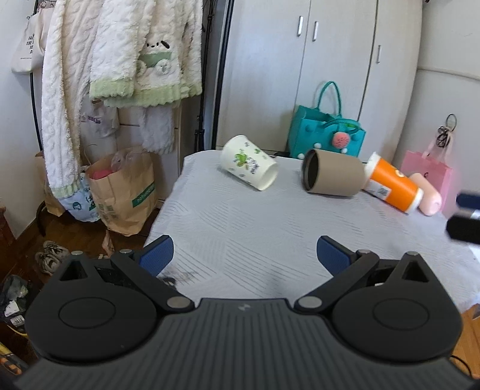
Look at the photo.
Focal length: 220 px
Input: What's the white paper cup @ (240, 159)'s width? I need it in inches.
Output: 2.3in.
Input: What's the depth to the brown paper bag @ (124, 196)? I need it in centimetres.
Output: 84.9cm.
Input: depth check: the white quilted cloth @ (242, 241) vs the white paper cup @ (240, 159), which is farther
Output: The white paper cup.
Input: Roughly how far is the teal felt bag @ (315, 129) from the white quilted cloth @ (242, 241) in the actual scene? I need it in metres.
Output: 0.669m.
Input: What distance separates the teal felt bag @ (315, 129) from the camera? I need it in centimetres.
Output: 80.1cm.
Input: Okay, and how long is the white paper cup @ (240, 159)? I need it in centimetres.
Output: 10.2cm.
